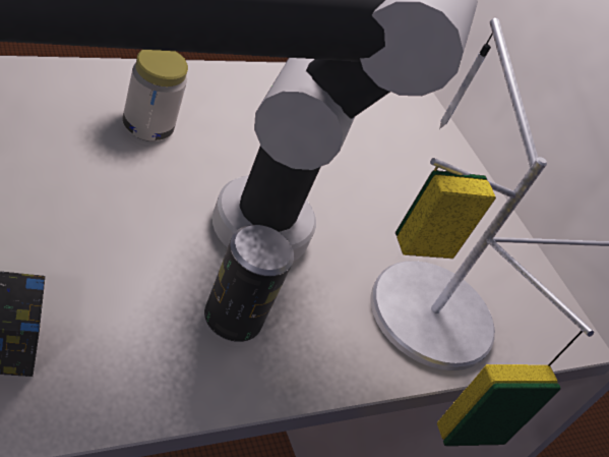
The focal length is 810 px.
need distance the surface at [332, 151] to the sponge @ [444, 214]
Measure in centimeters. About 13 cm, straight-line.
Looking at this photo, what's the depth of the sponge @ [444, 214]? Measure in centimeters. The camera is 79 cm from the sponge @ [444, 214].
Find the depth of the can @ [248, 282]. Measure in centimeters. Approximately 79 cm.
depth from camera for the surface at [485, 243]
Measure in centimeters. The surface at [485, 243] sits about 89 cm away.
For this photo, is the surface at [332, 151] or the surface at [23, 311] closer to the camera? The surface at [23, 311] is the nearer one.
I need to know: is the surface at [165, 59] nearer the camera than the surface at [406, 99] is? yes
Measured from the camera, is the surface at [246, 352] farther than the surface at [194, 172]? no
